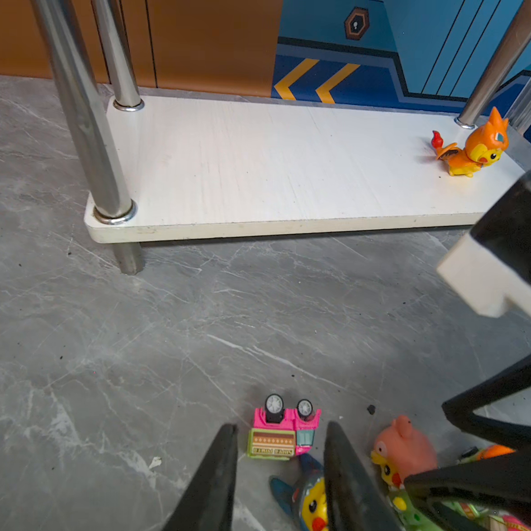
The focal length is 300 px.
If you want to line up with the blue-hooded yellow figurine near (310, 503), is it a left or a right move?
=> Looks like right.
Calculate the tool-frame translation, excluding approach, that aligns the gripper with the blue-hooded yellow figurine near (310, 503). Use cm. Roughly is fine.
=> It's 2 cm to the right and 11 cm down.
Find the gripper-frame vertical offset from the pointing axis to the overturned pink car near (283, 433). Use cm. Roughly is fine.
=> The gripper's vertical error to the overturned pink car near (283, 433), expressed in its own frame, is 10 cm down.
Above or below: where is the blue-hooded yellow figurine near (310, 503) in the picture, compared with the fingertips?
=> The blue-hooded yellow figurine near (310, 503) appears below the fingertips in the picture.
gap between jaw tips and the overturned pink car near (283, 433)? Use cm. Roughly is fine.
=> Roughly 12 cm.
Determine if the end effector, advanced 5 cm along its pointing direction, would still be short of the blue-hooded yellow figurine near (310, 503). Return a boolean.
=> False
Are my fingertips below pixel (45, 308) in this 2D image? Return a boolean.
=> True.
